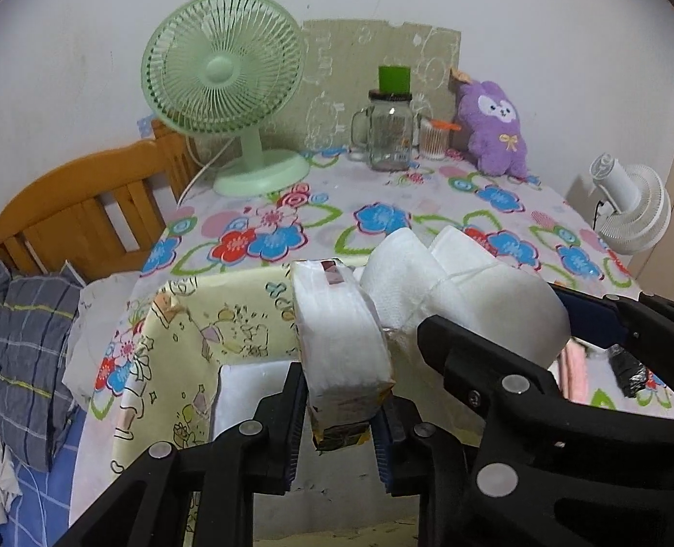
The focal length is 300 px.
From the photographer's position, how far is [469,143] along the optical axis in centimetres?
50.7

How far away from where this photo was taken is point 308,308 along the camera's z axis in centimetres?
8.5

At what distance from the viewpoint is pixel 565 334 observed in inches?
3.75

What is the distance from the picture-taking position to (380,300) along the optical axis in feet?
0.368

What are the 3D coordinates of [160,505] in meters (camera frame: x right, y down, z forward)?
(-0.037, 0.047, 0.040)

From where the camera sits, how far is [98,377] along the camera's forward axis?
0.704 feet

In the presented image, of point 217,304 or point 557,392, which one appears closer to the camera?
point 557,392

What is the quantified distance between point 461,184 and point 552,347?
16.77 inches

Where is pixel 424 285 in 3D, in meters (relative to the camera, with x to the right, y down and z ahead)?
(0.032, 0.004, 0.107)

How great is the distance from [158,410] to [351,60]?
23.95 inches

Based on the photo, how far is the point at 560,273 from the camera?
29.6cm

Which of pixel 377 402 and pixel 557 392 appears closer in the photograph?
pixel 557 392

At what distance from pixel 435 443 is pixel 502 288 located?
0.230 ft

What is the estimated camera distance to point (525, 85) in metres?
0.488

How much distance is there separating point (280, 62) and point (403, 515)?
463mm

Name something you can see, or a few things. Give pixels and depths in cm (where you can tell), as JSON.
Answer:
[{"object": "wooden headboard", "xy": [77, 209]}, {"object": "open yellow cartoon-print fabric box", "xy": [213, 325], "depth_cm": 18.4}]

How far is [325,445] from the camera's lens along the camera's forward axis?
0.321 ft

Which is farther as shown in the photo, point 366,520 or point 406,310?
point 366,520
